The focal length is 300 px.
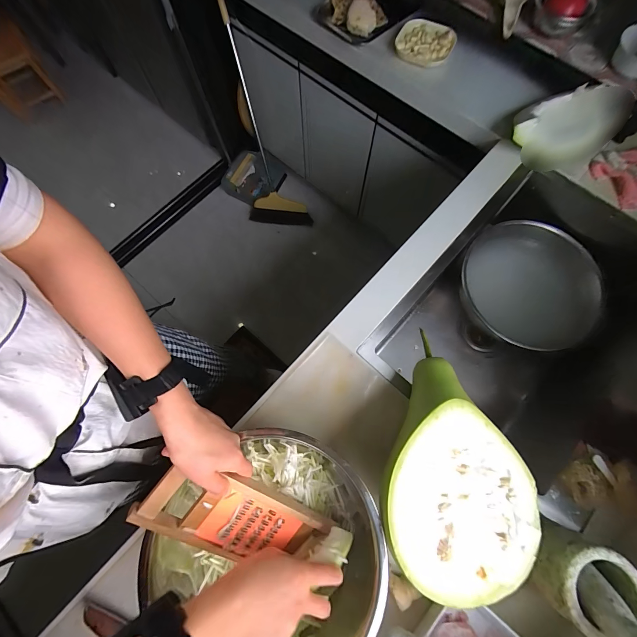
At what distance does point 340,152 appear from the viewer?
1209 millimetres

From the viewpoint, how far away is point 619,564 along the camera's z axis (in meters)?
0.365

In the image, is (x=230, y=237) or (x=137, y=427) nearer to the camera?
(x=137, y=427)

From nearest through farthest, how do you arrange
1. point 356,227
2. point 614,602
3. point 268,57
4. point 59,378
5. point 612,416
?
point 59,378 → point 614,602 → point 612,416 → point 268,57 → point 356,227

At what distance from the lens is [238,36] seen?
1.031 m

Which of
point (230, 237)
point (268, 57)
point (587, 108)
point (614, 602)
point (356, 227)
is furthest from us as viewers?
point (230, 237)

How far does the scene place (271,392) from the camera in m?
0.519

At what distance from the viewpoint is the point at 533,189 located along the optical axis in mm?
694

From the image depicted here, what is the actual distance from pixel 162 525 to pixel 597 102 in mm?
1079

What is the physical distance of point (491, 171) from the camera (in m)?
0.651

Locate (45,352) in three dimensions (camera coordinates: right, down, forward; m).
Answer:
(-0.202, 0.025, 0.219)

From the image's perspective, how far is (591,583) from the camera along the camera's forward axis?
363 millimetres

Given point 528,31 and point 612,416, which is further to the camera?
point 528,31

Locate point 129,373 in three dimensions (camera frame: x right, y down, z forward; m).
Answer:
(-0.193, 0.056, 0.301)

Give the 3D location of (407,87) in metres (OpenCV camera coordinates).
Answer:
(0.230, -0.593, 0.759)

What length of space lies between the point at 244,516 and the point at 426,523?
0.228 meters

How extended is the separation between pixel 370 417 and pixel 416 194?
922mm

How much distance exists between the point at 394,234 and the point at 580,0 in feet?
2.702

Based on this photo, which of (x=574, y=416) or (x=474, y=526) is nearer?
(x=474, y=526)

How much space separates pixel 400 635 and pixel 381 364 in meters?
0.369

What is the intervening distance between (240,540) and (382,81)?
1018mm

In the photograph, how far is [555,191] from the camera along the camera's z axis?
2.214 ft

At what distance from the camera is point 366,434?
0.509 m
